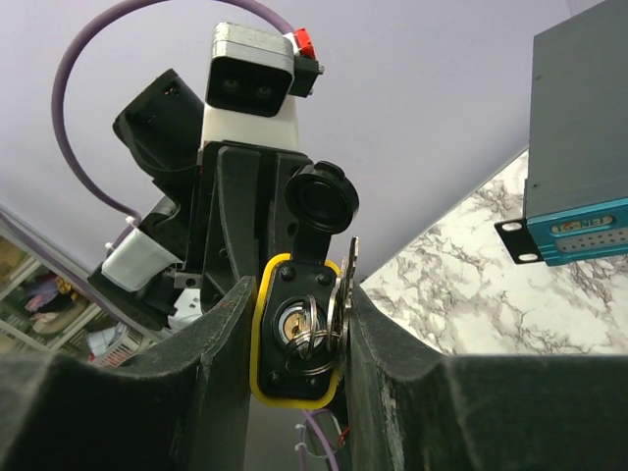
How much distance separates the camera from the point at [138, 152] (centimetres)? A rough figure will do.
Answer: Approx. 28 centimetres
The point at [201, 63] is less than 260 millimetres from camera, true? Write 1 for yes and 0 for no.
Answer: 0
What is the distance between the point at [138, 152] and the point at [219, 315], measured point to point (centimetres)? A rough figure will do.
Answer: Approx. 22 centimetres
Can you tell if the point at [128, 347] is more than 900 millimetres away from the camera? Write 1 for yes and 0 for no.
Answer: 1
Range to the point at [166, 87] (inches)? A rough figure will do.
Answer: Approx. 10 inches
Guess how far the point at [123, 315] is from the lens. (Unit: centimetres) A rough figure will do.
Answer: Approx. 72 centimetres
